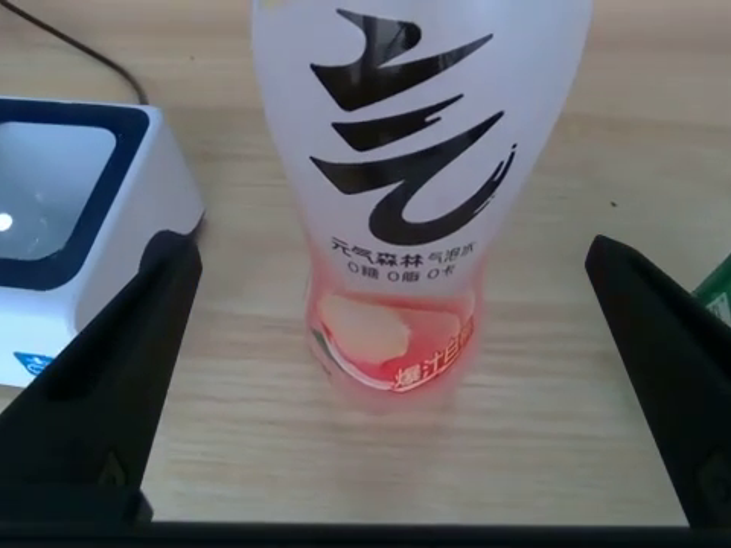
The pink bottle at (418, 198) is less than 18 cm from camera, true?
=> yes
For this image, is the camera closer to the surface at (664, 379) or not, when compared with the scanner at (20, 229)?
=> yes
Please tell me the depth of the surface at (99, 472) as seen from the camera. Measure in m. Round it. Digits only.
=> 0.07
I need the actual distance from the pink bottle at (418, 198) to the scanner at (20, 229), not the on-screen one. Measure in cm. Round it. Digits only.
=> 18
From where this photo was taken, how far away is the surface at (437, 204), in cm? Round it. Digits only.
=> 10
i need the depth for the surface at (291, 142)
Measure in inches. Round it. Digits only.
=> 4
